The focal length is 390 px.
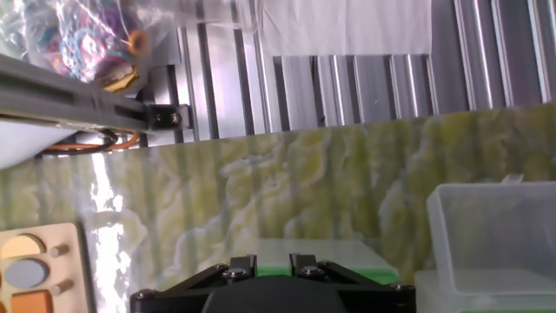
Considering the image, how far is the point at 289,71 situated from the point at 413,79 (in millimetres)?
136

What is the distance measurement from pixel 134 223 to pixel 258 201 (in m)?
0.14

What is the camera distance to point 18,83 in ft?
0.70

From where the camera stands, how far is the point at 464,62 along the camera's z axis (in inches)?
16.95

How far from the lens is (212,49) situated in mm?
439

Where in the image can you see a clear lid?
(491, 235)

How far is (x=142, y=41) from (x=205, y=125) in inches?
4.21

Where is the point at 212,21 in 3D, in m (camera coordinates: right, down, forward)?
(-0.075, -0.145, 0.435)

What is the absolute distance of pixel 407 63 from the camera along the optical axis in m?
0.43

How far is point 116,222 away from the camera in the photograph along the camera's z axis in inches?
17.10

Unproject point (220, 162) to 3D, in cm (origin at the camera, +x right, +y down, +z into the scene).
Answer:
(-6.7, 1.0, 43.2)

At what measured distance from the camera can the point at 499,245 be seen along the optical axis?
418mm

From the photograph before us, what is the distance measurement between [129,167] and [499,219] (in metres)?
0.40

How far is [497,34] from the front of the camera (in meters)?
0.43

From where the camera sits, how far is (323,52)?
0.43 m

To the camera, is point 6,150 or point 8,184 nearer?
point 6,150
